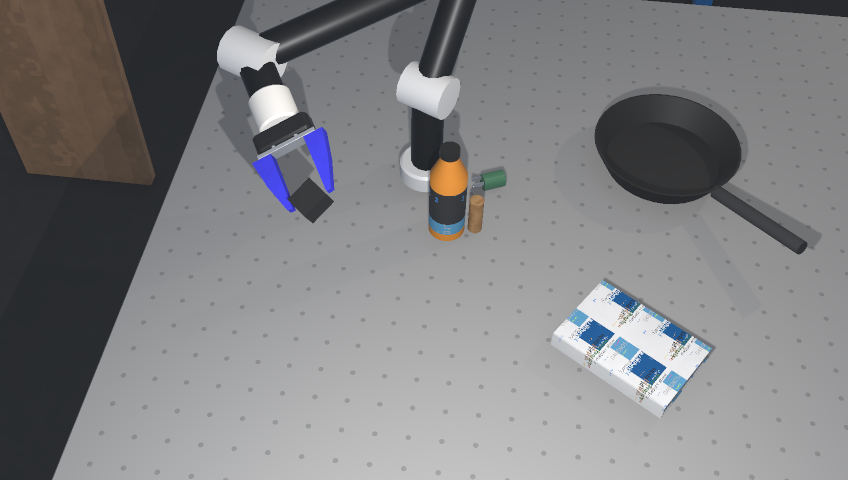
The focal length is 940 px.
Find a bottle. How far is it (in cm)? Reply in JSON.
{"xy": [448, 194], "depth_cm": 138.1}
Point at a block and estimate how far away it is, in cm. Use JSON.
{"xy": [310, 200], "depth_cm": 121.9}
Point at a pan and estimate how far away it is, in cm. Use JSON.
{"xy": [677, 156], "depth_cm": 158.4}
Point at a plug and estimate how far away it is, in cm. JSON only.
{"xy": [490, 180], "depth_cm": 151.5}
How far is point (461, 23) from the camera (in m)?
1.360
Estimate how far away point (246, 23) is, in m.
1.805
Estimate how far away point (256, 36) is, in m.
1.300
